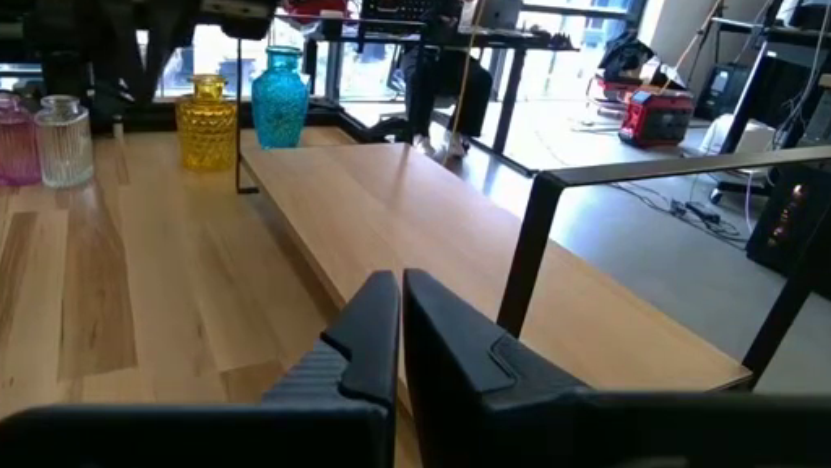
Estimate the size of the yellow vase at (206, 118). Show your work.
Actual size ≈ 11.2 cm
Endpoints: (206, 75), (206, 169)
Size in pixels = 169 − 75 = 94 px
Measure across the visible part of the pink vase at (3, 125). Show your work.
Actual size ≈ 9.0 cm
Endpoints: (0, 93), (10, 185)
Size in pixels = √((10 − 0)² + (185 − 93)²) = 93 px
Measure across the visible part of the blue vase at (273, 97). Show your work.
Actual size ≈ 6.8 cm
Endpoints: (252, 97), (307, 97)
Size in pixels = 307 − 252 = 55 px
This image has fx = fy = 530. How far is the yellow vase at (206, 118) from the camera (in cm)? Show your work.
Depth = focal length × actual size ÷ size in pixels = 530 × 11.2 ÷ 94 = 63.1 cm
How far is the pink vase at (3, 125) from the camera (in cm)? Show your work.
Depth = focal length × actual size ÷ size in pixels = 530 × 9.0 ÷ 93 = 51.3 cm
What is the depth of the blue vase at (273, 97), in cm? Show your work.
Depth = focal length × actual size ÷ size in pixels = 530 × 6.8 ÷ 55 = 65.5 cm
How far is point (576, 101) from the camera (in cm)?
467.2
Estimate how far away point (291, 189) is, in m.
0.465
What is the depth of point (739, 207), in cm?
306.9
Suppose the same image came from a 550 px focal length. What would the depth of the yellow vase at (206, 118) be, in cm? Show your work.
Depth = focal length × actual size ÷ size in pixels = 550 × 11.2 ÷ 94 = 65.5 cm
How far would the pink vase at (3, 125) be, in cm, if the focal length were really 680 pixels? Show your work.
Depth = focal length × actual size ÷ size in pixels = 680 × 9.0 ÷ 93 = 65.8 cm
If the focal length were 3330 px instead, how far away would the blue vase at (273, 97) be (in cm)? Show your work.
Depth = focal length × actual size ÷ size in pixels = 3330 × 6.8 ÷ 55 = 411.7 cm
